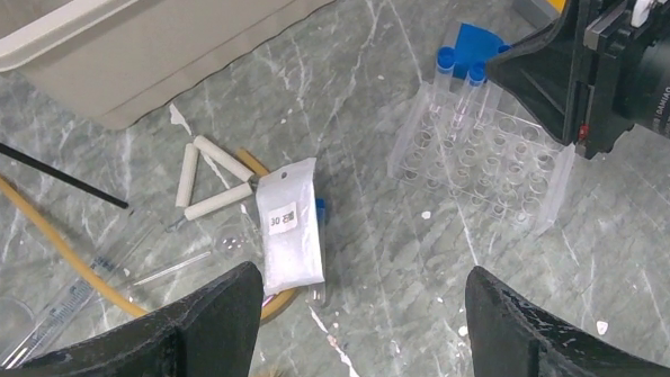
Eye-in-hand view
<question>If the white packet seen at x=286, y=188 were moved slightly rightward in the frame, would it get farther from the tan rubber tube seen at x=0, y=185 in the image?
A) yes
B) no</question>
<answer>A</answer>
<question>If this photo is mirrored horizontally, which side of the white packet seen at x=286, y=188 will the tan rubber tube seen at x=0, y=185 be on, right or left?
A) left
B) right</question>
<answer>B</answer>
